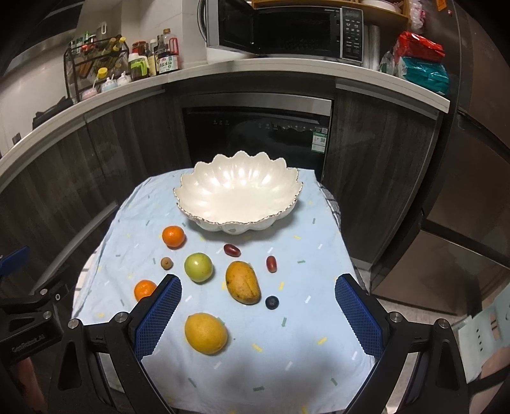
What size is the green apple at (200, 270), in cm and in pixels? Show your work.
Physical size ≈ 4.8 cm
Opposite edges: (190, 255), (207, 279)
Size in the image = √((207 - 190)² + (279 - 255)²) = 29 px
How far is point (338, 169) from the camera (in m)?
0.58
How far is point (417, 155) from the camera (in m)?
0.42
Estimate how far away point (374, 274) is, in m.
0.75
